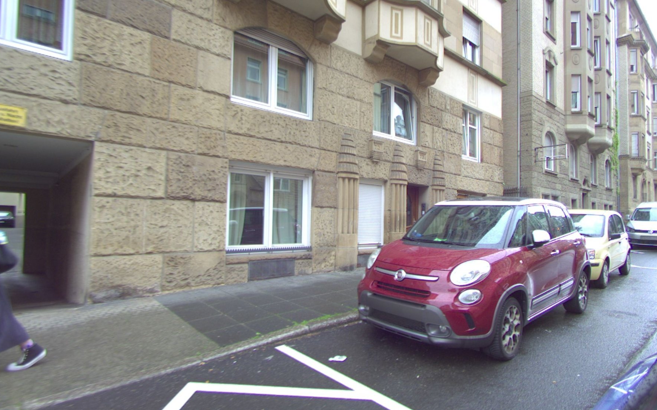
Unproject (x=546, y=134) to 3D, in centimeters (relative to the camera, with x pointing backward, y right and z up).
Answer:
(-1685, 996, 312)

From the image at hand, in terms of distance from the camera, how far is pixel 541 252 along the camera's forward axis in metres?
4.26

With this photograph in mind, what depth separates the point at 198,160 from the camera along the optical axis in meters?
6.28

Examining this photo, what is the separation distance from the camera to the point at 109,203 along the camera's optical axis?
542 cm

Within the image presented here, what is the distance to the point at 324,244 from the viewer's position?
317 inches

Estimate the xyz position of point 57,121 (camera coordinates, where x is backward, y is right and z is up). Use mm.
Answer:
(-5014, -3704, 1097)

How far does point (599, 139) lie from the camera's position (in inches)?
841

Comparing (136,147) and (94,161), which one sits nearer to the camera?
(94,161)

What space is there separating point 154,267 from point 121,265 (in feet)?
1.57

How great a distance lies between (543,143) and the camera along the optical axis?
16.6 meters

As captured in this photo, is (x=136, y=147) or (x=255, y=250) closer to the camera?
(x=136, y=147)

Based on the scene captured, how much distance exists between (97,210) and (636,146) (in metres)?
37.4

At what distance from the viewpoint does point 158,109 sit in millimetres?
5869

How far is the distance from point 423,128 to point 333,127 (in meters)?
3.54

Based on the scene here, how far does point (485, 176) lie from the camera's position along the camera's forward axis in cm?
1298

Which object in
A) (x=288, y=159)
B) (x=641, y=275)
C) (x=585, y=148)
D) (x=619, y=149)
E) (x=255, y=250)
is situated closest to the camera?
(x=255, y=250)

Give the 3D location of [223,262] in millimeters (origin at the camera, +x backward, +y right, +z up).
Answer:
(-6565, -1884, -991)

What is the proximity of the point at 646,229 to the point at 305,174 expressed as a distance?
1381 centimetres

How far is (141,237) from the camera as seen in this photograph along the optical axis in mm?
5690

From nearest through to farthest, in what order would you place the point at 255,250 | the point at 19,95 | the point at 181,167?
1. the point at 19,95
2. the point at 181,167
3. the point at 255,250

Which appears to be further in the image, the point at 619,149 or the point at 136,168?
the point at 619,149

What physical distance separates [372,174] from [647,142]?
33463mm

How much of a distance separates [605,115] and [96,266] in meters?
25.8
